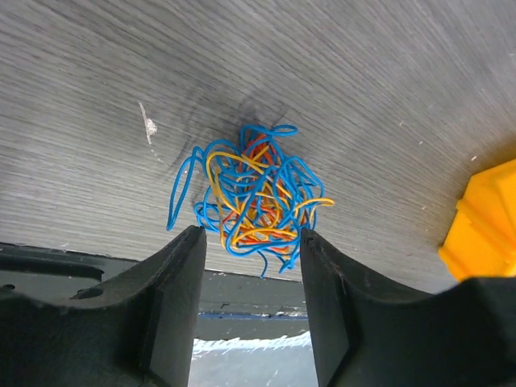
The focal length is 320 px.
The yellow bin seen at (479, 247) is at a depth of 31.7 cm.
Taken left-right from the claw, the yellow bin is located 22.8 cm right.
